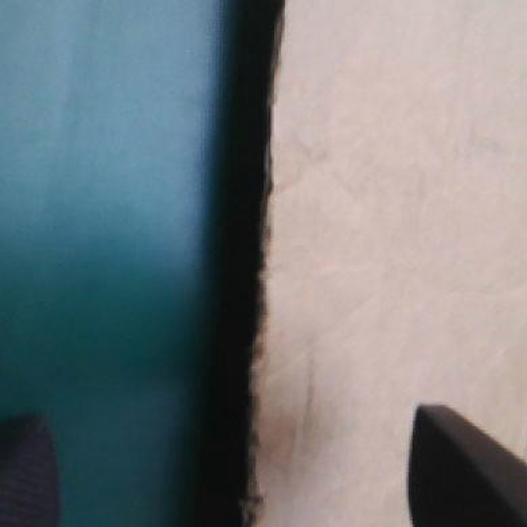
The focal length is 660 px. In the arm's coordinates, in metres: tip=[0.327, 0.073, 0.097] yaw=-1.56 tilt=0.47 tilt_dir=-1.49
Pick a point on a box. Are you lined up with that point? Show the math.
Box: pixel (442, 244)
Going straight down, the gripper lands at: (181, 412)
Gap right in the image: about 0.071 m
Gap up in the image: about 0.025 m
Image right, in the arm's axes = (cos(yaw), sin(yaw)) = (cos(-1.56), sin(-1.56)) = (0.011, -1.000)
Image up, in the arm's axes = (-sin(yaw), cos(yaw)) = (1.000, 0.011)
Move = gap right * image right + gap up * image up = 0.071 * (0.011, -1.000) + 0.025 * (1.000, 0.011) = (0.026, -0.071) m
Target = tip + move = (0.327, 0.073) + (0.026, -0.071) = (0.353, 0.002) m
Length of the move = sqrt(0.026^2 + (-0.071)^2) = 0.076 m
Lined up (within 0.02 m)? 0.076 >= 0.02, so no
